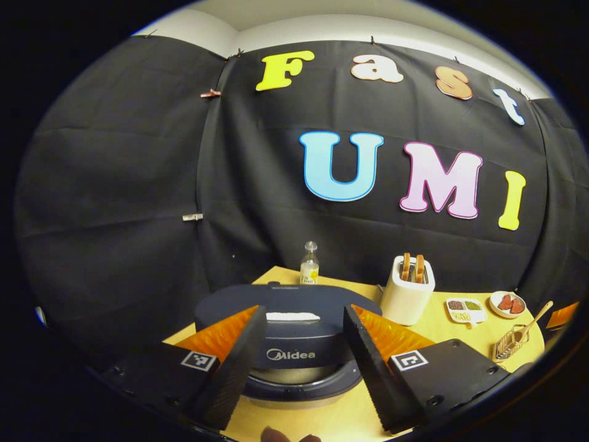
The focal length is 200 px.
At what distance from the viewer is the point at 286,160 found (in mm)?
779

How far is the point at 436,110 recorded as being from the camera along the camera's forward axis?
20.54 inches

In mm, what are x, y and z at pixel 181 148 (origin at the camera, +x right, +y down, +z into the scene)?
(-523, -379, 740)

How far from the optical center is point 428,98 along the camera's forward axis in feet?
1.700

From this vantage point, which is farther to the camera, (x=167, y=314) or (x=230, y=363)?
(x=167, y=314)

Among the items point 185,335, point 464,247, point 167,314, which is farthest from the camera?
point 167,314

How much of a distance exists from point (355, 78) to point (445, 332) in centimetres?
111.3

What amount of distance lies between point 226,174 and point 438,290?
3.881 feet

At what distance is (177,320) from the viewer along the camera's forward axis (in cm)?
75.8

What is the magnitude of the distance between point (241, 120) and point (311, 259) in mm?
773

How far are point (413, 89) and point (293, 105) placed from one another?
539mm

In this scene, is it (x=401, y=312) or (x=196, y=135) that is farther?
(x=196, y=135)

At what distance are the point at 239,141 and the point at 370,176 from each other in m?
0.601

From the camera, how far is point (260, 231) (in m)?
0.884

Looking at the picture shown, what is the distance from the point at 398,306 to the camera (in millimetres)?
422

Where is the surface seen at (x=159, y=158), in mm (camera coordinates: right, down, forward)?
(-574, -301, 645)

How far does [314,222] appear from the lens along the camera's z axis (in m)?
0.792

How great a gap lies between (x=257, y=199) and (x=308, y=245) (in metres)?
0.350

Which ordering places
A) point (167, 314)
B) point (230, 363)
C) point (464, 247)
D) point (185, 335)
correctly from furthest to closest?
1. point (167, 314)
2. point (464, 247)
3. point (185, 335)
4. point (230, 363)

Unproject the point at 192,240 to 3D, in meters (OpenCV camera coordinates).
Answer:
(-0.508, 0.110, 0.883)

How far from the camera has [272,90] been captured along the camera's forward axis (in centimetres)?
72.3

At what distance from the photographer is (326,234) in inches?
31.02
